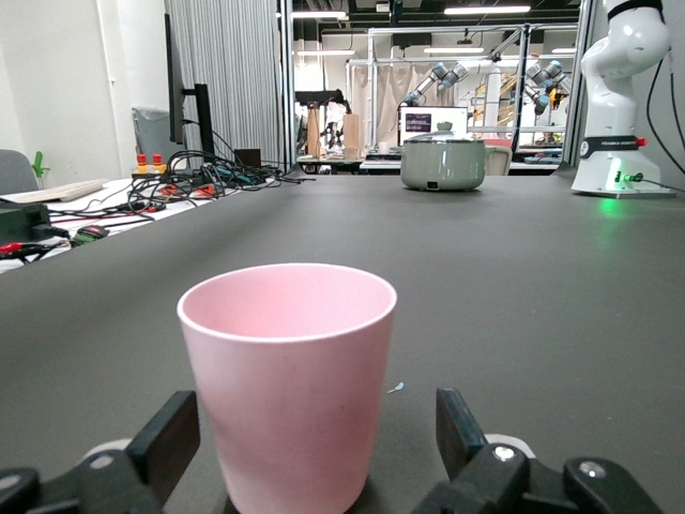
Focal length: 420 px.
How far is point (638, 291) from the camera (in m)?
0.383
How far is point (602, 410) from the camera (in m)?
0.212
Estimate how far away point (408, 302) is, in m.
0.361
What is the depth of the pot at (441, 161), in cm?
117.5
